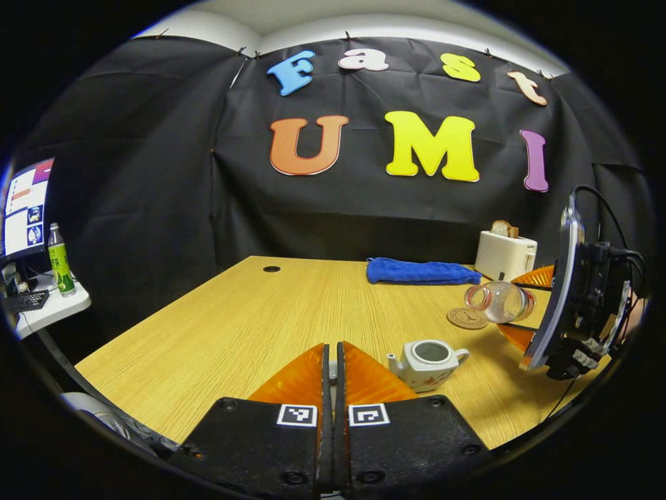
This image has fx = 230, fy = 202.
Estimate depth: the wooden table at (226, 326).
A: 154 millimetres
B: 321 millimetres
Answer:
B
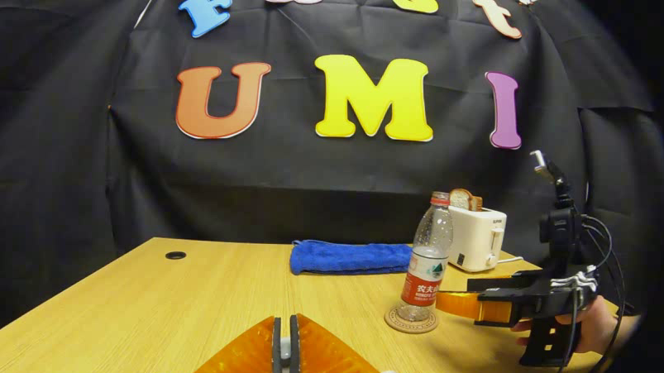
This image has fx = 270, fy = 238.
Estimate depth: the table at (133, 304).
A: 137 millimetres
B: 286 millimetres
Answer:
B
